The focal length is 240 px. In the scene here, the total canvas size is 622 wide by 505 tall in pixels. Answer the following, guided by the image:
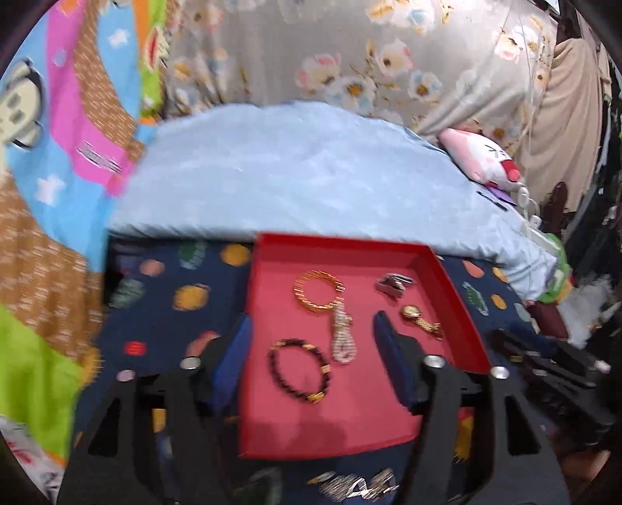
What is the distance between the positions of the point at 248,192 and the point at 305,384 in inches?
11.79

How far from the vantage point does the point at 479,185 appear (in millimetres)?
755

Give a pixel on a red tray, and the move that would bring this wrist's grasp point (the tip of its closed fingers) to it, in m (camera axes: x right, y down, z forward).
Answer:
(379, 375), offset (0.071, 0.093, 0.087)

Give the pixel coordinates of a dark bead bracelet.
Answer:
(301, 368)

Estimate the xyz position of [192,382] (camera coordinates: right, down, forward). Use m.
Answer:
(-0.041, 0.045, 0.066)

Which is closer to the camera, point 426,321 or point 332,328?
point 332,328

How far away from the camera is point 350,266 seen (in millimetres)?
327

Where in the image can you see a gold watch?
(421, 320)

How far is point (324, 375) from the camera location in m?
0.208

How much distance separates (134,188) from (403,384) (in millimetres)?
466

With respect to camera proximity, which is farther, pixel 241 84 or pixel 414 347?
pixel 241 84

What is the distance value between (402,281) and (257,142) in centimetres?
49.4

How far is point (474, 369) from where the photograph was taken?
197 millimetres

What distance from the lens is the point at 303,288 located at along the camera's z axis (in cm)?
29.0

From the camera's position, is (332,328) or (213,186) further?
(213,186)

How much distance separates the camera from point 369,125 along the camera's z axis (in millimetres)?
891

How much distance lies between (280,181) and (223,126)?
425mm

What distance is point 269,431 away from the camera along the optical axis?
0.161 meters

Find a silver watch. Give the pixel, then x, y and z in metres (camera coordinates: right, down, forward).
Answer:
(393, 283), at (0.106, 0.040, 0.297)

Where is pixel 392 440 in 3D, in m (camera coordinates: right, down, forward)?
(0.076, 0.177, 0.164)

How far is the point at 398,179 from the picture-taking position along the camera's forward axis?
0.549 m

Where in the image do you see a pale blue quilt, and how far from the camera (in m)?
(311, 175), 0.460 m

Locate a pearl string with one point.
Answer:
[342, 338]
